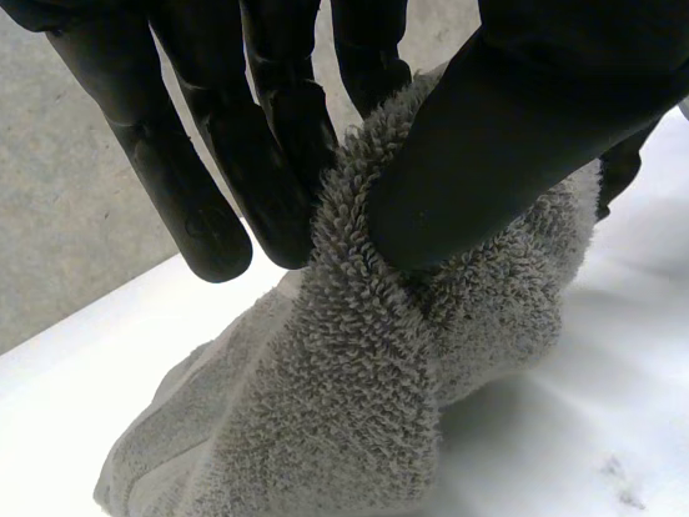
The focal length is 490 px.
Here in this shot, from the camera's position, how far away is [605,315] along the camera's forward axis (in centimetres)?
27.9

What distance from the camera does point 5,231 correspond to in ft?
2.184

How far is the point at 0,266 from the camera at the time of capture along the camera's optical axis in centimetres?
67.3

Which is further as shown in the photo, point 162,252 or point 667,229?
point 162,252

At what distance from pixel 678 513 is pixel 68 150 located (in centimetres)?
74.5

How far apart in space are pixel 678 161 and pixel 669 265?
152mm

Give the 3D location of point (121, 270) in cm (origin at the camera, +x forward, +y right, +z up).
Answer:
(73.9, -33.5, -1.8)

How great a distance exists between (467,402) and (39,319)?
677 mm

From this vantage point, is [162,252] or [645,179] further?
[162,252]

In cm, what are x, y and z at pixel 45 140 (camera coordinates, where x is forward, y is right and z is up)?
(65.9, -39.8, 15.7)

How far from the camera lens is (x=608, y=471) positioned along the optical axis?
0.663 feet

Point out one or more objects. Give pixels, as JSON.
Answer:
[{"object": "towel", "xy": [326, 445]}]

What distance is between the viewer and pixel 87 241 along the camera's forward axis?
710 millimetres

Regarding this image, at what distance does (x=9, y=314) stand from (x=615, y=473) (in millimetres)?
768

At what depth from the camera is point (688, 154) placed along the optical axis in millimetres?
400

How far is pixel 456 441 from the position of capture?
0.246m

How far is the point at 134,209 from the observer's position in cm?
72.6
